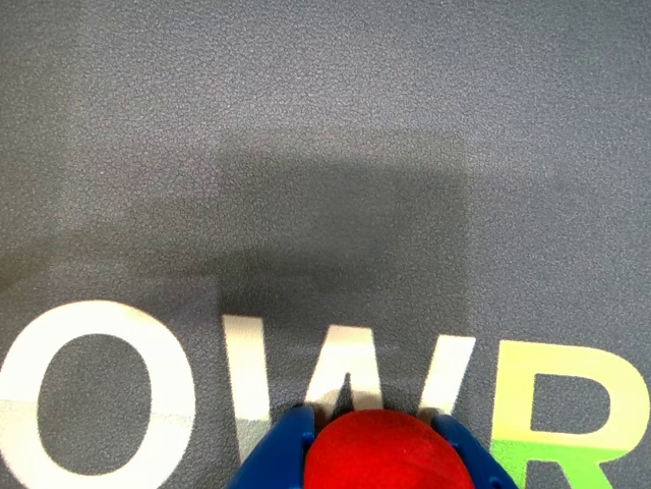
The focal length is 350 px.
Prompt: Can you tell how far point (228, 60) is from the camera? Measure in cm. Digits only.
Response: 11.5

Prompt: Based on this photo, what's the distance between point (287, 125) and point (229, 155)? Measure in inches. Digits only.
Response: 0.8

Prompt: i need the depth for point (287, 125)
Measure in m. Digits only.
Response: 0.114

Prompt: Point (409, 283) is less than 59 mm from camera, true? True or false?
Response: false

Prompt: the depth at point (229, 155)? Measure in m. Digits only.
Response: 0.113

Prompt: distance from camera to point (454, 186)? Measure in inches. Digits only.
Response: 4.5

